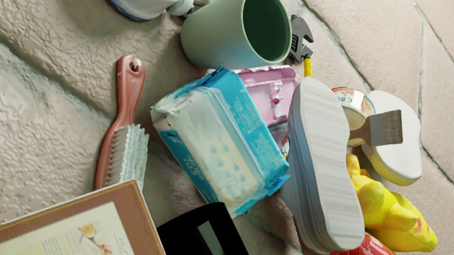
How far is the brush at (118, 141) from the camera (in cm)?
52.6
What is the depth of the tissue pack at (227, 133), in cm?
57.2
